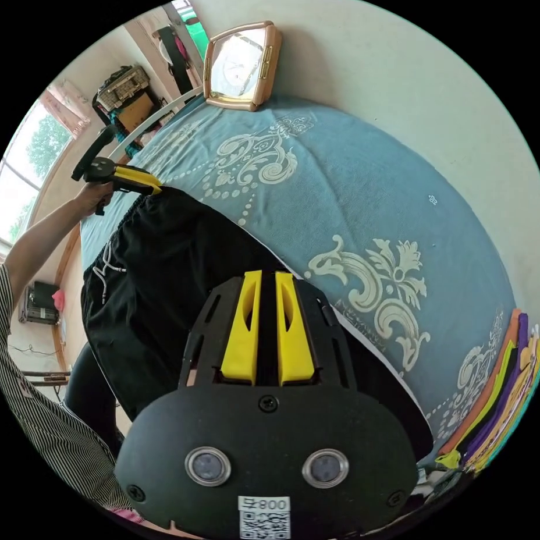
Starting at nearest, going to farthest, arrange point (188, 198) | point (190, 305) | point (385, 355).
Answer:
point (385, 355)
point (190, 305)
point (188, 198)

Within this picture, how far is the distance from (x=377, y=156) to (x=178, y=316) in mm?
464

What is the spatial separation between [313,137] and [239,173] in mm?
179

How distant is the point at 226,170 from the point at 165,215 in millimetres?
150

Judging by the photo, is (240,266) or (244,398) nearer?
(244,398)

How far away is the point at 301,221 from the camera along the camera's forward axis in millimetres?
234

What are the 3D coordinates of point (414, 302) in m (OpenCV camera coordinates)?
(0.209, 0.043, 0.177)

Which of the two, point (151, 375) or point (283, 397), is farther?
point (151, 375)

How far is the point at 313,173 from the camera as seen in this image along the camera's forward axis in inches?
9.90

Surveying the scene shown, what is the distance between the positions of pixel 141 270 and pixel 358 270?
1.156ft

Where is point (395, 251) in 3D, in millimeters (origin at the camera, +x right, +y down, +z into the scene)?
(185, -29, 198)

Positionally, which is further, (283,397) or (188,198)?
(188,198)

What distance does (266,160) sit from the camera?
0.915 feet

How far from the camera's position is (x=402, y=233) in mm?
201

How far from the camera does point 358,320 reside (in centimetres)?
18.9

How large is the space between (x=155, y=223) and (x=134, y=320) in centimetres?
18.7

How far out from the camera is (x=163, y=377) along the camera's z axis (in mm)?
192

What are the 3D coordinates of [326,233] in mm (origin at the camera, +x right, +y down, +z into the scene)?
(81, -53, 223)

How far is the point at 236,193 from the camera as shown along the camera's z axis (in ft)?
0.886

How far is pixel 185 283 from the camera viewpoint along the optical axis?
234 mm

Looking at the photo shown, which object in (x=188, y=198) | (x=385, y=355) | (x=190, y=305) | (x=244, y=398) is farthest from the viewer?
(x=188, y=198)

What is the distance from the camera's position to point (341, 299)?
199mm

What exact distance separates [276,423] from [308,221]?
235 mm
